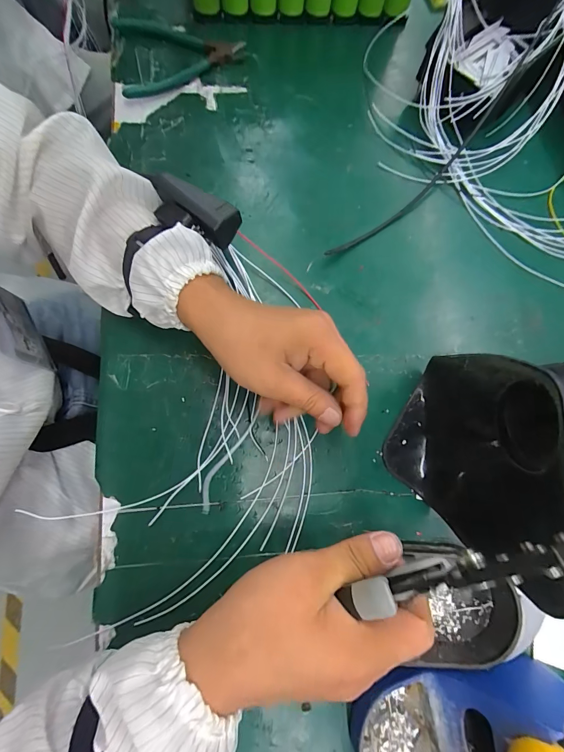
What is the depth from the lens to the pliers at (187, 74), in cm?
39.0
